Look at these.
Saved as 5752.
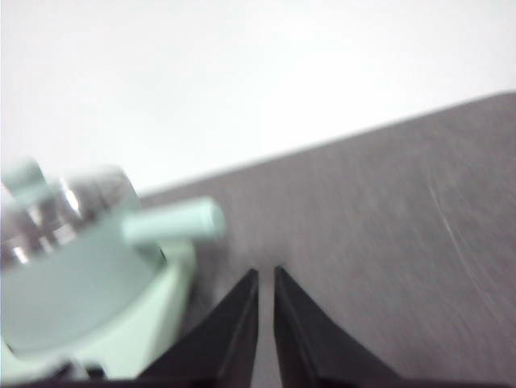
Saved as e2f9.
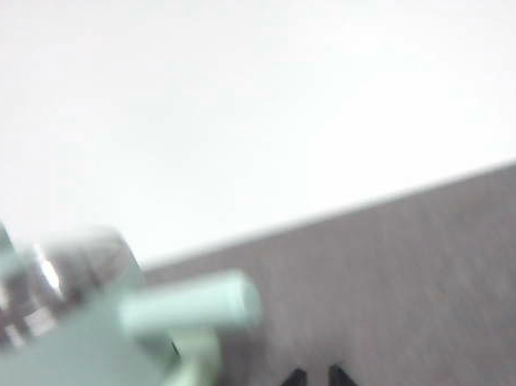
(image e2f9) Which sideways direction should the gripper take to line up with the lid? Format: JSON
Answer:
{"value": "left"}
